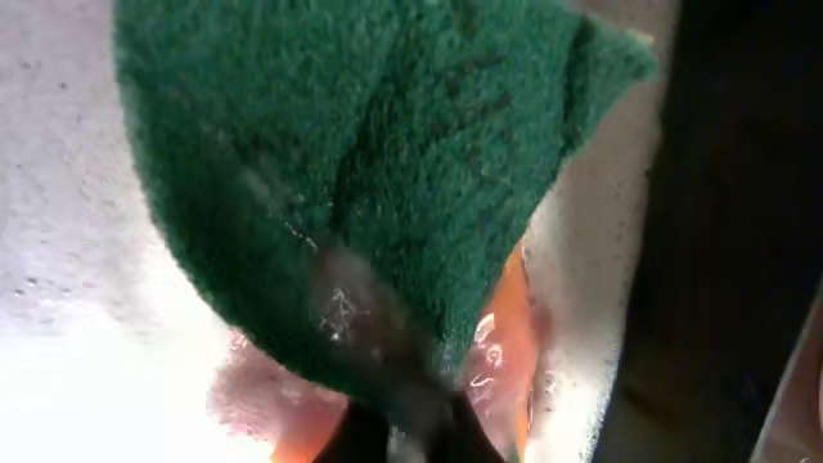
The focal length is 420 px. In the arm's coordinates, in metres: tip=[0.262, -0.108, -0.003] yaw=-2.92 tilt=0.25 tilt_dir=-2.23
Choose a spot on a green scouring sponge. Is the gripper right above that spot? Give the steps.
Green scouring sponge: at (347, 167)
Going straight down, the gripper lands at: (411, 379)
Offset right in the picture ≈ -0.012 m
Offset up in the picture ≈ 0.050 m
Picture right, in the arm's axes = (cos(yaw), sin(yaw)) = (cos(-2.92), sin(-2.92)) = (-0.976, -0.220)
Picture up, in the arm's axes = (-sin(yaw), cos(yaw)) = (0.220, -0.976)
Move = offset right × picture right + offset up × picture up = -0.012 × (-0.976, -0.220) + 0.050 × (0.220, -0.976) = (0.023, -0.046) m
Goal = tip + move = (0.262, -0.108) + (0.023, -0.046) = (0.285, -0.154) m
Length of the move = √(0.023² + (-0.046)²) = 0.051 m
Lined up (within 0.02 m)? 0.051 ≥ 0.02, so no
